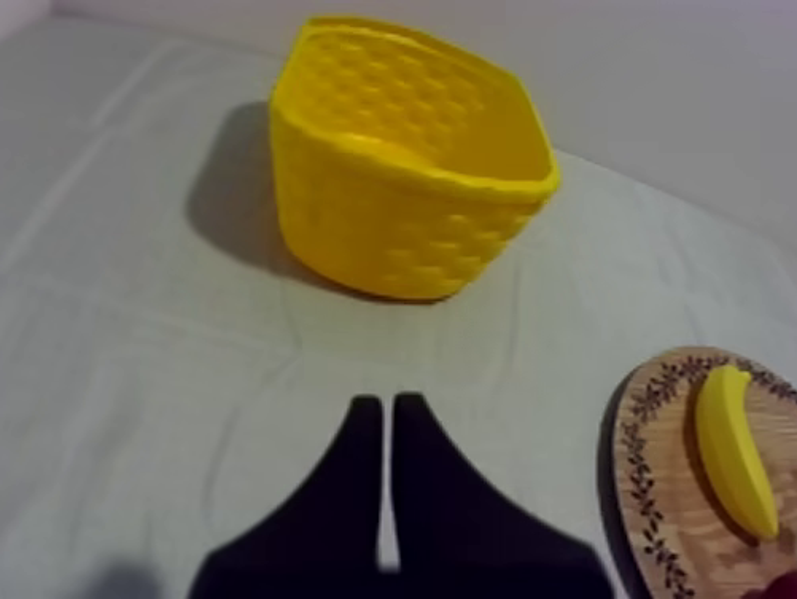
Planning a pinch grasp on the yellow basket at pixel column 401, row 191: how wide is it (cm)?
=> 17.5 cm
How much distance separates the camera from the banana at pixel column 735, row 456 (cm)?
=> 35.9 cm
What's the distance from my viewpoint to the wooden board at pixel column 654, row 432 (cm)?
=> 39.4 cm
